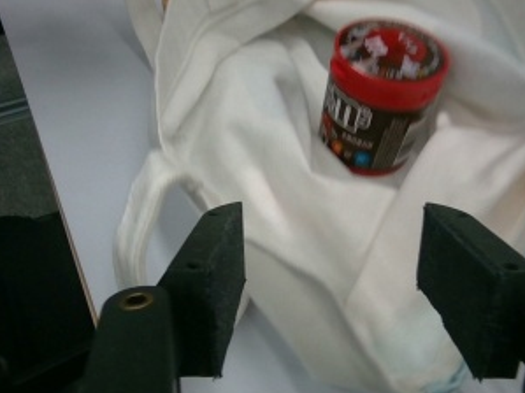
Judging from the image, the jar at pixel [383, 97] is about 3.6 inches long.
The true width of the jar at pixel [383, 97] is 2.2 inches.
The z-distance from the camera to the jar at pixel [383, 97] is 7.8 inches.
